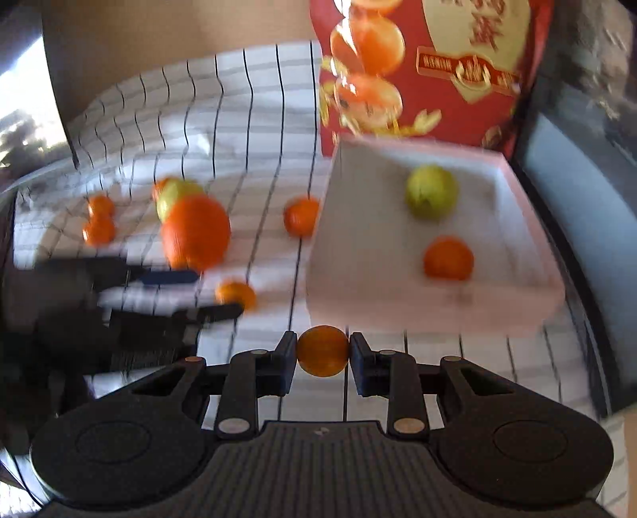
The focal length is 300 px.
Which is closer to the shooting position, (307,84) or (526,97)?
(526,97)

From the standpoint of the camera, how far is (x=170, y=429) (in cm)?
4.9

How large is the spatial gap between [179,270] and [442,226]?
26.2 centimetres

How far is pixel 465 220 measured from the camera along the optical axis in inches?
12.07

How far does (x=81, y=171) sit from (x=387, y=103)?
0.55 metres

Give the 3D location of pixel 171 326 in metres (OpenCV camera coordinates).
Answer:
(-0.079, 0.030, 0.139)

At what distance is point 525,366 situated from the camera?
0.655 ft

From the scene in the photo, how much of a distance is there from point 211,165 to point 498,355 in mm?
410

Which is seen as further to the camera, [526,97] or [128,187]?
[128,187]

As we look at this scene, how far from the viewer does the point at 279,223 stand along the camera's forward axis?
321 mm

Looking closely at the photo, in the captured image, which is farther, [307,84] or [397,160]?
[307,84]

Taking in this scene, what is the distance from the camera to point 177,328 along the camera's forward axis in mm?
140

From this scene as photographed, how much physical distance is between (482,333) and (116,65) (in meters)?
0.62

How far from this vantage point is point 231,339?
0.24 meters

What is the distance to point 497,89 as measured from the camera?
0.754 feet

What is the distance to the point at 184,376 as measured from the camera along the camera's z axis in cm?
7.5

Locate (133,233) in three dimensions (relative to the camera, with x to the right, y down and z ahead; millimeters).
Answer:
(-248, -47, 332)

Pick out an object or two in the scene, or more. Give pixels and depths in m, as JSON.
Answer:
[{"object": "small orange fruit", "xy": [322, 351], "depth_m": 0.132}, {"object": "pink box", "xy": [398, 302], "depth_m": 0.194}]
